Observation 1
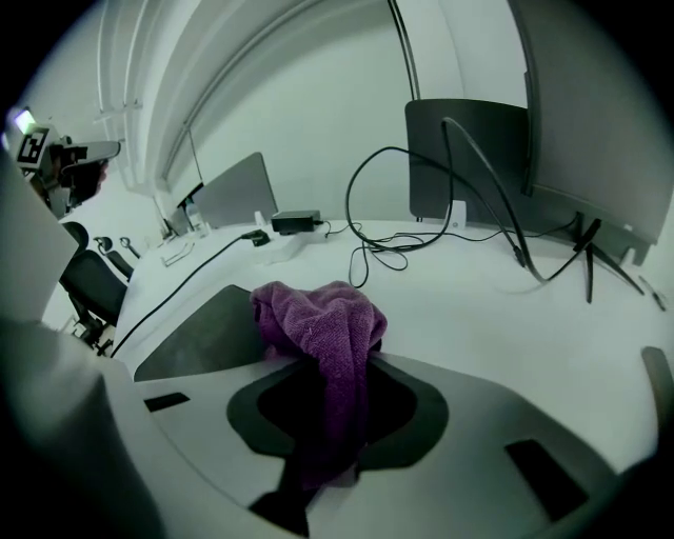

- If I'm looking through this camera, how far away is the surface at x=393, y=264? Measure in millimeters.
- 222 mm
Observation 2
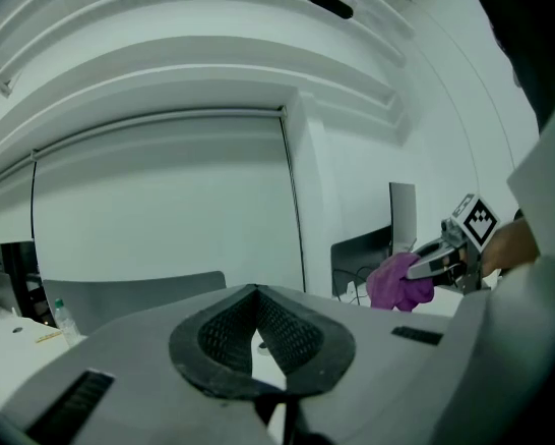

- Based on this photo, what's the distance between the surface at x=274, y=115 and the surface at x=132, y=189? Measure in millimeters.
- 889 mm
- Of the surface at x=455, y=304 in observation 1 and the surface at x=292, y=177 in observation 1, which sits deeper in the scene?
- the surface at x=292, y=177 in observation 1
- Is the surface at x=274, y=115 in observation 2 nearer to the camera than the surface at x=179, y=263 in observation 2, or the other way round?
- the surface at x=179, y=263 in observation 2
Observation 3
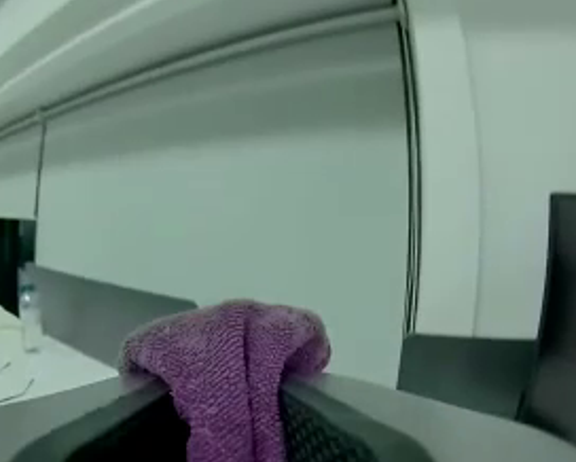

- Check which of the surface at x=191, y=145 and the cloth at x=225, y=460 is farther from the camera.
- the surface at x=191, y=145
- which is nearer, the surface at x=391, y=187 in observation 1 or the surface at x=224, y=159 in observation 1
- the surface at x=391, y=187 in observation 1
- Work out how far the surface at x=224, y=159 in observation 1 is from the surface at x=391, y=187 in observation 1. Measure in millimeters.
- 1135 mm
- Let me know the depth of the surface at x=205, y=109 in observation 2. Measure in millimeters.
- 635 mm
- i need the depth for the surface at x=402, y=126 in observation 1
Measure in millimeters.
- 408 mm
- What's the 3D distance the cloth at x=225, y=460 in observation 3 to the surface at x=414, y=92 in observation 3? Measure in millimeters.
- 887 mm
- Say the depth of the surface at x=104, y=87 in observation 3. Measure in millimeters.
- 1147 mm
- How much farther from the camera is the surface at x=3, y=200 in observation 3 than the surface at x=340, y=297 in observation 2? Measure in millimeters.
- 898 mm
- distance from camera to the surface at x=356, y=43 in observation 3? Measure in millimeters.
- 827 mm
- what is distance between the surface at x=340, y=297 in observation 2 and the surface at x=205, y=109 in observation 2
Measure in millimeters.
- 1145 mm
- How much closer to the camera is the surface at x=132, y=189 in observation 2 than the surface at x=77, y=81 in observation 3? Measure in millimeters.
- 574 mm
